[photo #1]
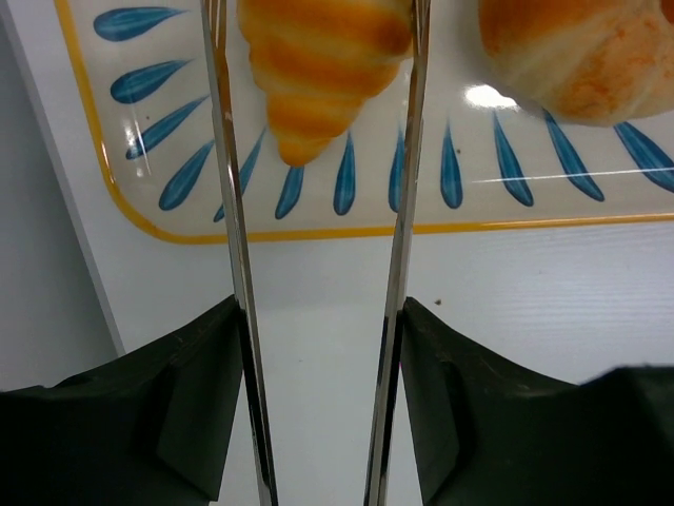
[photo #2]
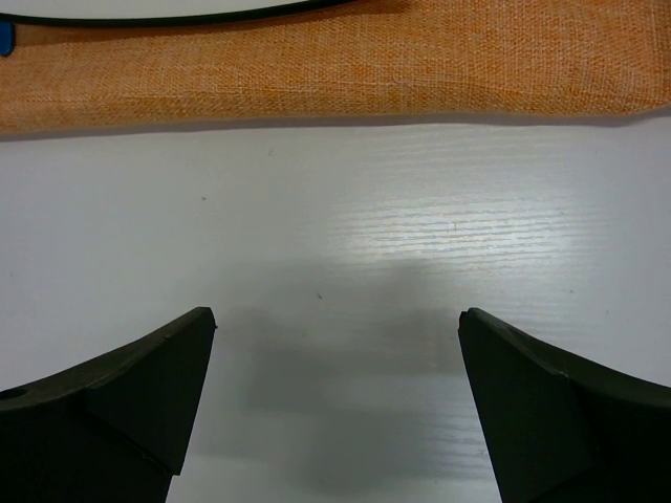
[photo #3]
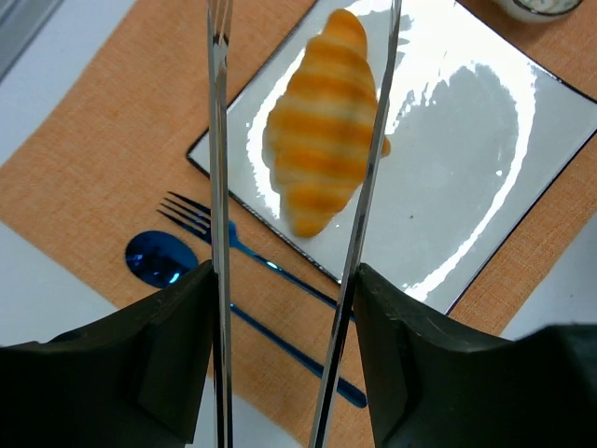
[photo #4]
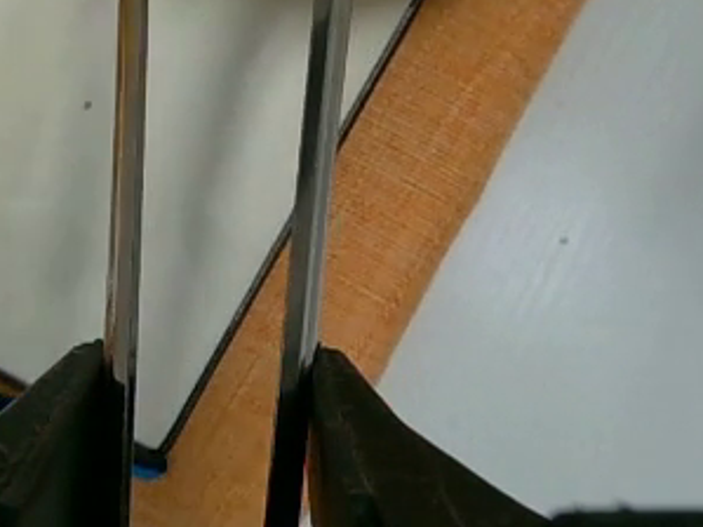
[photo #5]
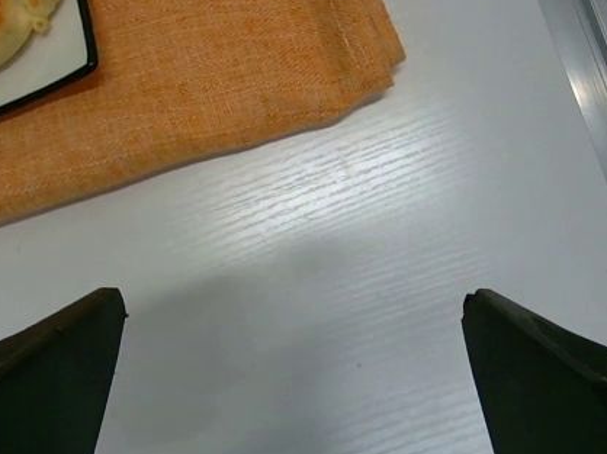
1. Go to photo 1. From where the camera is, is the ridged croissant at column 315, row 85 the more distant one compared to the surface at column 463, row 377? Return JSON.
{"estimate": true}
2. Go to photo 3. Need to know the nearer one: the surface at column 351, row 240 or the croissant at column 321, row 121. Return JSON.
{"estimate": "croissant at column 321, row 121"}
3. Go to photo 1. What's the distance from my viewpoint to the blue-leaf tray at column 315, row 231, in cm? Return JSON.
{"estimate_cm": 23.9}
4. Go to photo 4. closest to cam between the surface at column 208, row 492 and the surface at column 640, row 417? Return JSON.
{"estimate": "surface at column 208, row 492"}
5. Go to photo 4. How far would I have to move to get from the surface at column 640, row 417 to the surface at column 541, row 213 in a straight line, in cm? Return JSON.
{"estimate_cm": 7.3}
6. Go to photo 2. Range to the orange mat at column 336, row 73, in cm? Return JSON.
{"estimate_cm": 17.8}
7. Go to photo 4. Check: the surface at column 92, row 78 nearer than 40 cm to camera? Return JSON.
{"estimate": true}
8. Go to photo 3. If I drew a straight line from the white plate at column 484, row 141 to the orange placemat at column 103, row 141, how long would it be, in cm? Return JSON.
{"estimate_cm": 28.2}
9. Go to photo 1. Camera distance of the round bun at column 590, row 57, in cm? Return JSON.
{"estimate_cm": 15.9}
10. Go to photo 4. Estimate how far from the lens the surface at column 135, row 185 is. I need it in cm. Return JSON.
{"estimate_cm": 23.6}
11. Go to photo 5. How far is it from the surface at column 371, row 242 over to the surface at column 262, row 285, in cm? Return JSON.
{"estimate_cm": 5.6}
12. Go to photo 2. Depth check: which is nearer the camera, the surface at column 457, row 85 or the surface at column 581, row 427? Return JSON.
{"estimate": "surface at column 581, row 427"}
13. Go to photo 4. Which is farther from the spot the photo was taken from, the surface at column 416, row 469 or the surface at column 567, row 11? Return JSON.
{"estimate": "surface at column 567, row 11"}
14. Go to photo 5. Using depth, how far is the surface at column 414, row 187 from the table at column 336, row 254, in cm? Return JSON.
{"estimate_cm": 5.0}
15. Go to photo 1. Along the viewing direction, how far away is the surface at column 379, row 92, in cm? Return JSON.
{"estimate_cm": 20.1}
